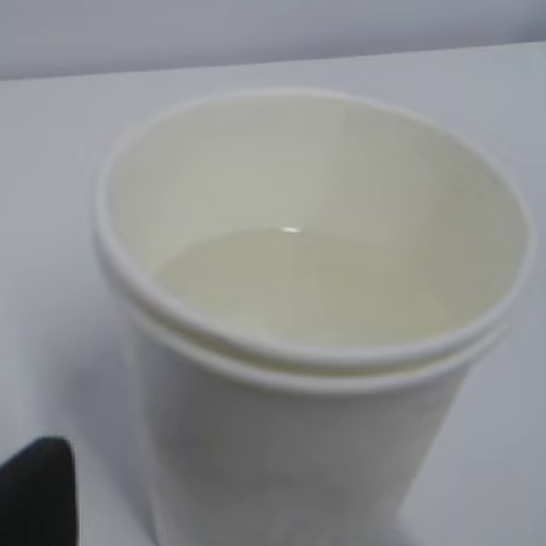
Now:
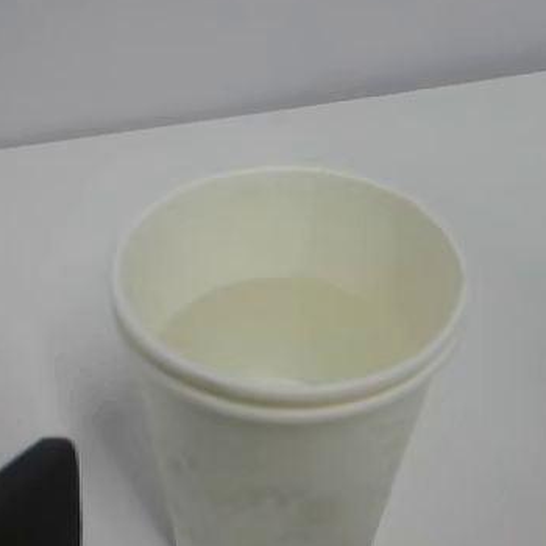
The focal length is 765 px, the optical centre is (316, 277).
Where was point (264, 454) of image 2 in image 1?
[279, 430]
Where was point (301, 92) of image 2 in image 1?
[297, 47]
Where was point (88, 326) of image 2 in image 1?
[60, 283]
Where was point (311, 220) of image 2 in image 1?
[328, 162]
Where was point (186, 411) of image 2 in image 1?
[185, 374]
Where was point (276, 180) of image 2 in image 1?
[291, 111]
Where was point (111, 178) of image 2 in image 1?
[90, 125]
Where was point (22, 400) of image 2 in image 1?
out of view
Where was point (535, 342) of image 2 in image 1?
out of view
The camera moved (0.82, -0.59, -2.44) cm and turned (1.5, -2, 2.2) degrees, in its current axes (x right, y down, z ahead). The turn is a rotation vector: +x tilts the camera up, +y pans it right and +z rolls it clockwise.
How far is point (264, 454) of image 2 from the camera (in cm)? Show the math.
Match in image 1: (279, 430)
Lens distortion: small
Corrected for the turn = (279, 430) rotated by (-1.5, 2, -2.2) degrees = (312, 452)
Shift in x = 312 − 264 = 48 px
Pixels from centre = 312 − 316 = -4 px
Depth = (focal length × move right − pixels from centre × move ahead) ÷ shift = (765 × 0.82 − (-4) × (-2.44)) ÷ 48 = (627.3 − 9.76) ÷ 48 = 617.54 ÷ 48 = 12.9 cm
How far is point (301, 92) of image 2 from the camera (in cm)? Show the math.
Match in image 1: (297, 47)
Lens distortion: small
Corrected for the turn = (297, 47) rotated by (-1.5, 2, -2.2) degrees = (315, 69)
Shift in y = 69 − 92 = -23 px
Pixels from centre = 69 − 277 = -208 px
Depth = (focal length × move down − pixels from centre × move ahead) ÷ shift = (765 × (-0.59) − (-208) × (-2.44)) ÷ (-23) = (-451.35 − 507.52) ÷ (-23) = -958.87 ÷ (-23) = 41.7 cm
